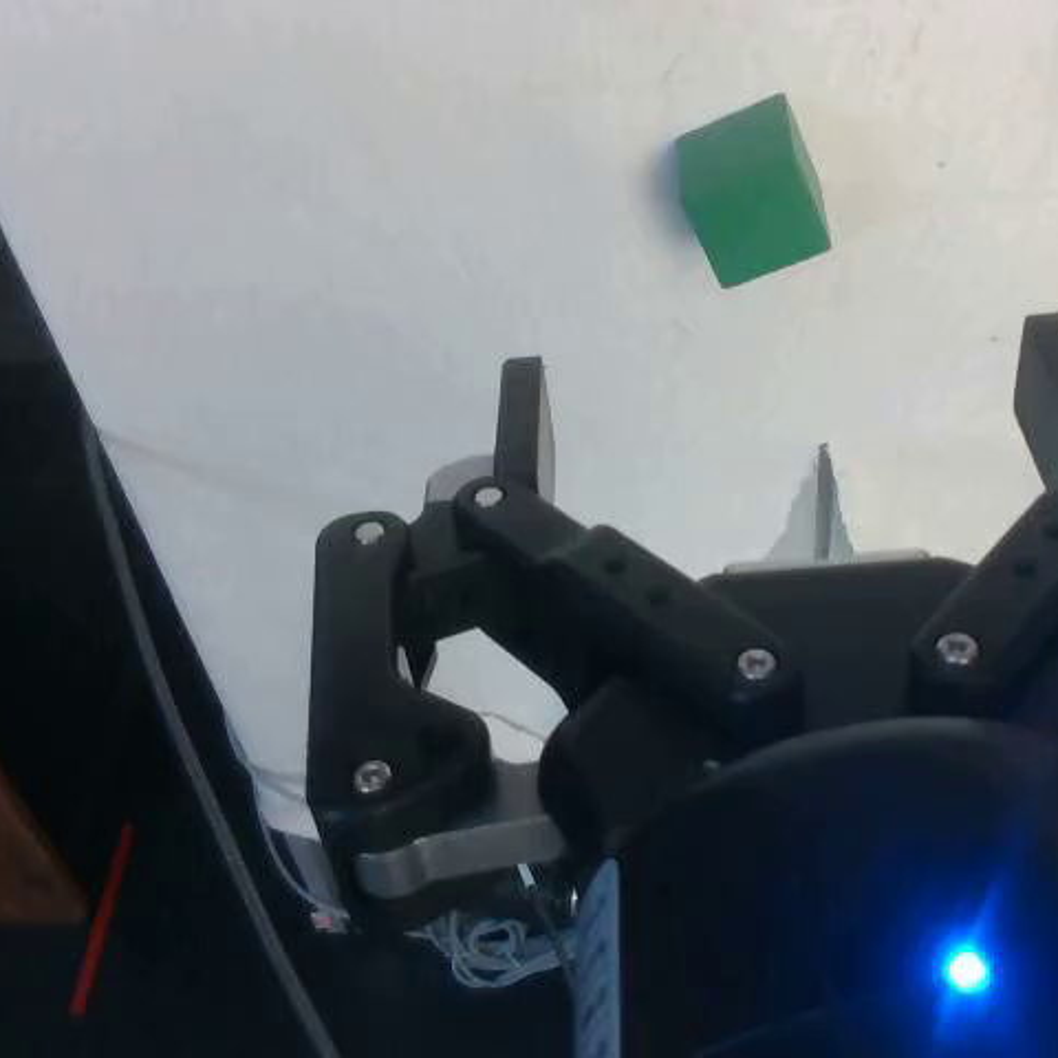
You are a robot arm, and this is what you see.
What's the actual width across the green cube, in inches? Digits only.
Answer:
2.1
